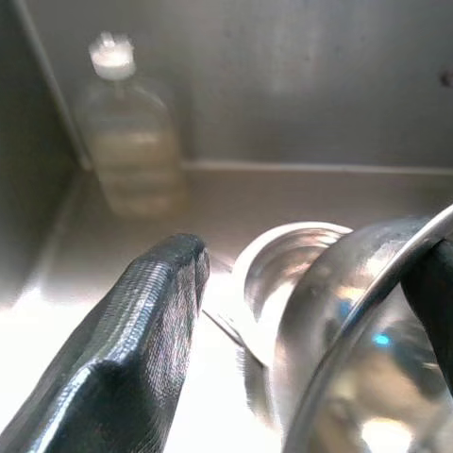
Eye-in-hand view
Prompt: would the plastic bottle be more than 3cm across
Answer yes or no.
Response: yes

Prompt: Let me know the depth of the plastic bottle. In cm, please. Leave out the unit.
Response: 30.2

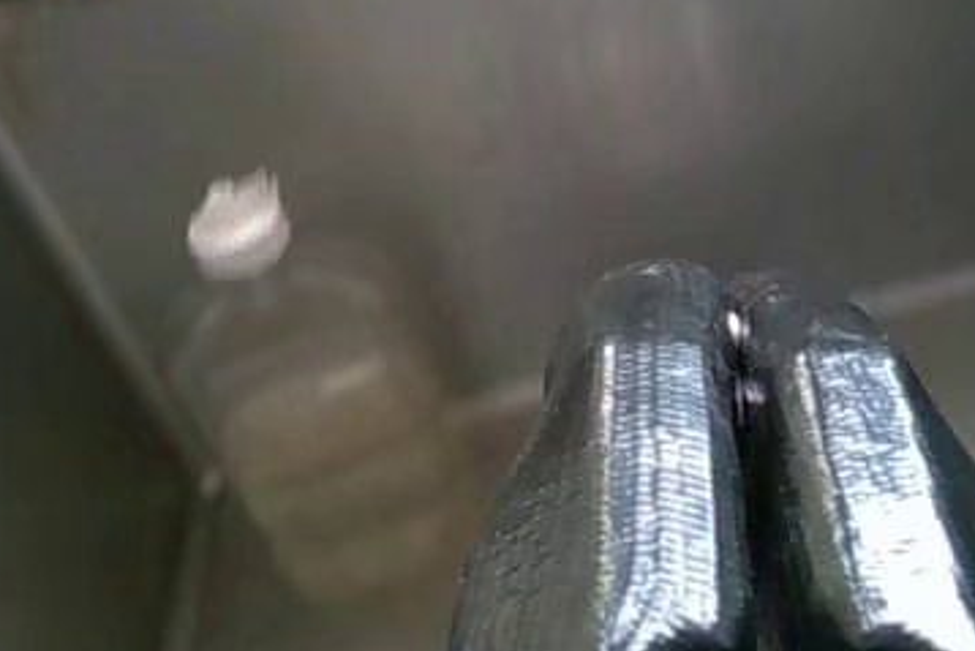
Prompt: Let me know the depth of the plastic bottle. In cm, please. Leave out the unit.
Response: 34.9

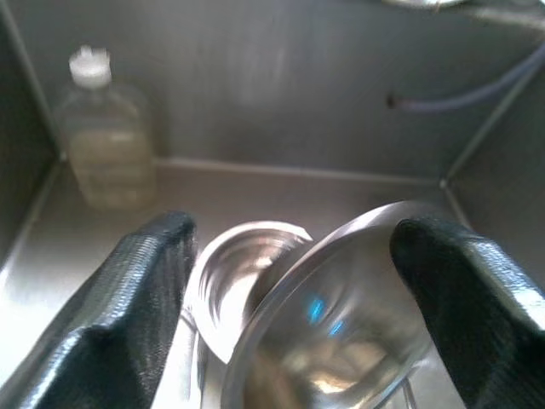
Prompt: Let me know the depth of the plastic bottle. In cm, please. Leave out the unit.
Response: 28.9

